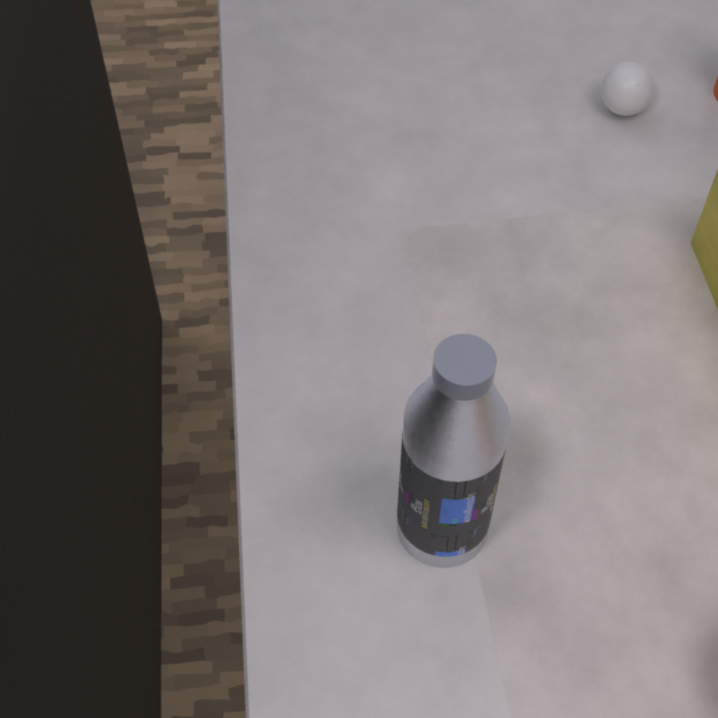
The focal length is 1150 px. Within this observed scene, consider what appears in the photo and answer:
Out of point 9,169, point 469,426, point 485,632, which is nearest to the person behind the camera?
point 469,426

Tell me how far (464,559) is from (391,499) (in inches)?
2.34

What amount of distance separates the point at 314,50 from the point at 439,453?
0.474 metres

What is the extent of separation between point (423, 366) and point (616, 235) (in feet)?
0.592

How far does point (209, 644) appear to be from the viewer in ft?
4.392

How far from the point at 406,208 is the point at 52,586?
0.364 meters

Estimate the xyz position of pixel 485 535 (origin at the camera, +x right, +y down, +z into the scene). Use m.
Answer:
(0.073, 0.102, 0.663)

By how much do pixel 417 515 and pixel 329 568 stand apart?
7.2cm

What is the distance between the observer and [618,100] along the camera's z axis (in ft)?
2.827

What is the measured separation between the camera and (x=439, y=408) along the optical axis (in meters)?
0.555

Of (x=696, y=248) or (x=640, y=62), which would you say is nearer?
(x=696, y=248)

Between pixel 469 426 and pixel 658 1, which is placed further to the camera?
pixel 658 1

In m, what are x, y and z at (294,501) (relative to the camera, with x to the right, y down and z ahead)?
(-0.039, 0.086, 0.691)

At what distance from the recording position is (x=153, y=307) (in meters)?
1.516

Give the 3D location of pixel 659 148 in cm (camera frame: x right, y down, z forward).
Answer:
(22.7, -15.8, 86.5)

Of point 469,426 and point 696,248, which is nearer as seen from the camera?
point 469,426

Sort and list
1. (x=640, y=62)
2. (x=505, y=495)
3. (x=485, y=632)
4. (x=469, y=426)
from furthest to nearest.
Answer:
(x=640, y=62) > (x=505, y=495) > (x=485, y=632) > (x=469, y=426)

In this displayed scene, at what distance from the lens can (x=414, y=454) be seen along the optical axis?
1.907ft

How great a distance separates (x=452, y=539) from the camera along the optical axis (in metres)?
0.636

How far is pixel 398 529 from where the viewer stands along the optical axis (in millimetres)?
670

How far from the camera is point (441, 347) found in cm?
54.5

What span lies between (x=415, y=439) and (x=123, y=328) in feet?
2.340

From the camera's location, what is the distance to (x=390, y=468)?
70.5 cm
